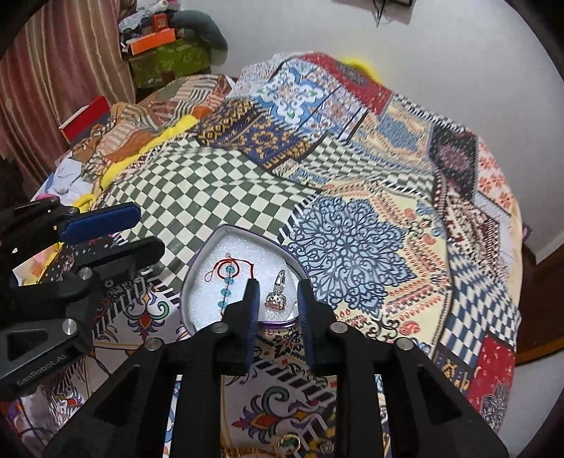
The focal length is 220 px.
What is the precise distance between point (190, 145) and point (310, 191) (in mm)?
208

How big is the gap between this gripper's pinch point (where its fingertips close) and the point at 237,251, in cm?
6.6

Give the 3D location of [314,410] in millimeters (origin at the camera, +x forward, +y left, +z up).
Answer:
(104, -25, -115)

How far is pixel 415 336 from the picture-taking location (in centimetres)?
12.8

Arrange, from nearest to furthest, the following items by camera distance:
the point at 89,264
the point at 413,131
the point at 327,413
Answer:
1. the point at 89,264
2. the point at 327,413
3. the point at 413,131

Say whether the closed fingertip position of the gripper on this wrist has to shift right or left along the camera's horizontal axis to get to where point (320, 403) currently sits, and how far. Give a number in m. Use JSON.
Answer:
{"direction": "right", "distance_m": 0.029}

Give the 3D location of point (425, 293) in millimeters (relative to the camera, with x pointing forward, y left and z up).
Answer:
(149, -130, -52)

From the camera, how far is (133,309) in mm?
168

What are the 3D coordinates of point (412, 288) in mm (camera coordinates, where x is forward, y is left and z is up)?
(158, -120, -48)

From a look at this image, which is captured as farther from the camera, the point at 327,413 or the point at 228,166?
the point at 228,166

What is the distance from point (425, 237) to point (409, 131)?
0.38m

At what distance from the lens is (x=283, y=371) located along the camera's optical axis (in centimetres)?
13.0

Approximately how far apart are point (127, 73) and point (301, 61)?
4.900ft

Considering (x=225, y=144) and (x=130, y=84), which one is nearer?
(x=225, y=144)

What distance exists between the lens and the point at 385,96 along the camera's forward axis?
0.46 metres

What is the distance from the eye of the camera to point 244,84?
41.1 centimetres

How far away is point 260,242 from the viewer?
180 mm

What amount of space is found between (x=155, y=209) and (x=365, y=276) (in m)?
0.23

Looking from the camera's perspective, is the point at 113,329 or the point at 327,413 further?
the point at 113,329

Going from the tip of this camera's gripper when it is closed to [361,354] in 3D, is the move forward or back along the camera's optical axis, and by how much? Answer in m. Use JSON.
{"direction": "back", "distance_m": 0.066}

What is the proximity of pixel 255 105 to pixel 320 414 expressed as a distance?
42.3 centimetres

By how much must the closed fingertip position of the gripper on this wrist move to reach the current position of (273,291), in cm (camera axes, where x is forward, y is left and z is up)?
(3.0, 0.2, -0.7)

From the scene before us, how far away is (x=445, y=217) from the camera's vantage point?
0.778 feet

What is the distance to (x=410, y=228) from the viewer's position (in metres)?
0.21

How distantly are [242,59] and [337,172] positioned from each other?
1410 millimetres

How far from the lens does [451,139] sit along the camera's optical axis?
395mm

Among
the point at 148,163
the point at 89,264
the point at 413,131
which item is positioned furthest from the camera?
the point at 413,131
